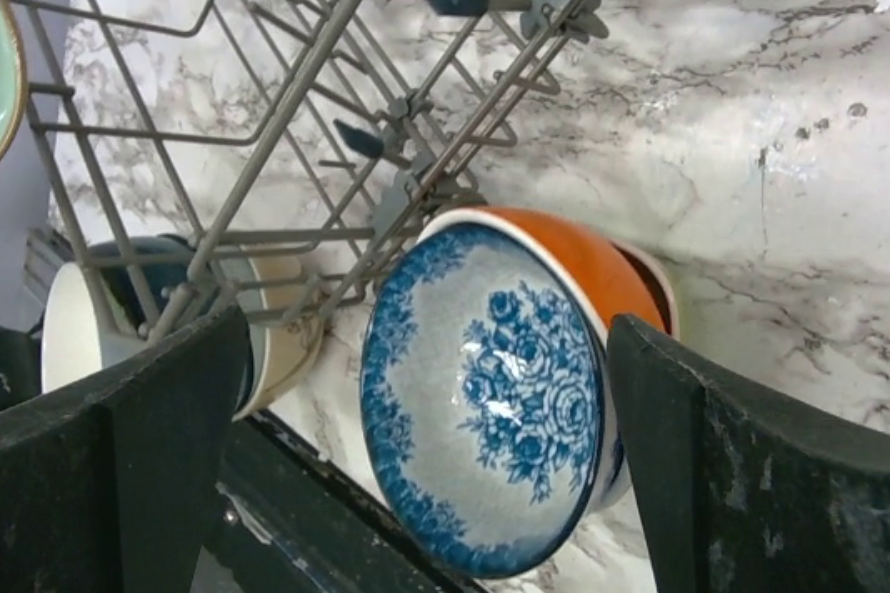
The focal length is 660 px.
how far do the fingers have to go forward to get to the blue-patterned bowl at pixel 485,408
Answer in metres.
Looks like 0.042 m.

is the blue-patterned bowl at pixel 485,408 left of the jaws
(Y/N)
N.

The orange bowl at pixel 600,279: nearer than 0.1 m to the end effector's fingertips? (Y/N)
Y.

